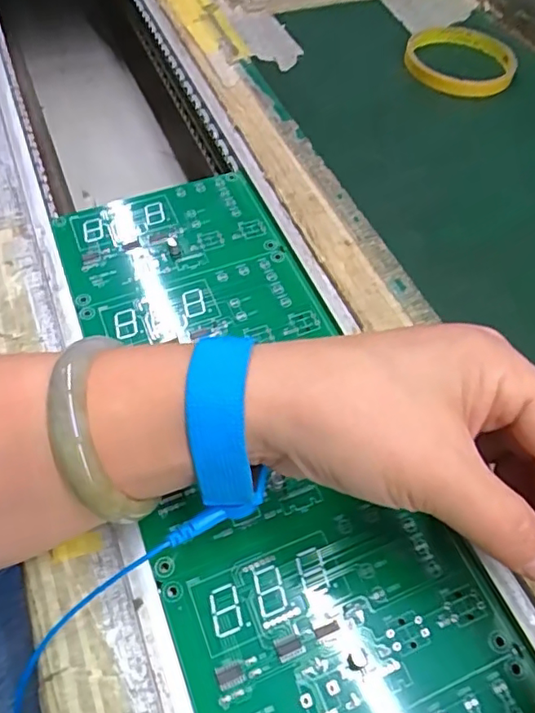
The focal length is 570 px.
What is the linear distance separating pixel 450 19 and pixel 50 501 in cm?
51.2

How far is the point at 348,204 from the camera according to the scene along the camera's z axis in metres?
0.343

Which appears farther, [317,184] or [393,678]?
[317,184]

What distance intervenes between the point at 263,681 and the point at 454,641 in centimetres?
7.5

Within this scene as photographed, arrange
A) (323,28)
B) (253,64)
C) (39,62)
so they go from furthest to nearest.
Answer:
(39,62) > (323,28) > (253,64)

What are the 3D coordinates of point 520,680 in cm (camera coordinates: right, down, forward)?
(9.4, 12.1, 21.3)

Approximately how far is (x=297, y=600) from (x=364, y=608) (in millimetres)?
27

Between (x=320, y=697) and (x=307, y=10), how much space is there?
20.28 inches

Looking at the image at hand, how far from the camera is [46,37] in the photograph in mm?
635

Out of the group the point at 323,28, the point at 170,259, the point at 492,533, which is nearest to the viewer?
the point at 492,533

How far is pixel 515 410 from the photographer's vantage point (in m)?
0.182

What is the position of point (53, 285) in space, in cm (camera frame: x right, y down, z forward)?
(-11.7, -3.9, 31.2)

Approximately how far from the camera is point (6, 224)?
13.12 inches

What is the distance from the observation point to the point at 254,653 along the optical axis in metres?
0.218

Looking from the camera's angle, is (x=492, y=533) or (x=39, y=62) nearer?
(x=492, y=533)

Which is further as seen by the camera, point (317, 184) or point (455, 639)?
point (317, 184)

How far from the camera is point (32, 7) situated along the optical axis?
60.9 cm

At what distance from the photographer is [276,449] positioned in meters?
0.185

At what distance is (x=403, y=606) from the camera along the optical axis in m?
0.227

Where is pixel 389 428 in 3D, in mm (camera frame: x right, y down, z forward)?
(36, 21, 168)

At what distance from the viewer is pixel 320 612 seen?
8.88 inches

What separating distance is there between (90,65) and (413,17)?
359mm

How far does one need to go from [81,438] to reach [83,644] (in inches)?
3.23
